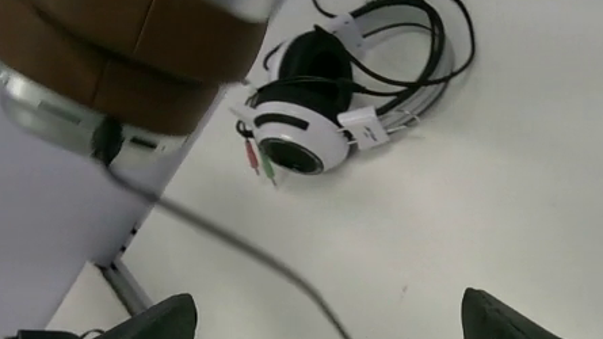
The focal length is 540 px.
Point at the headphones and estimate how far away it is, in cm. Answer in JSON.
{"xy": [304, 124], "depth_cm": 47.9}
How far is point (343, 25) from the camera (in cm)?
54.4
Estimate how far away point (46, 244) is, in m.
0.738
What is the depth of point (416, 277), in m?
0.440
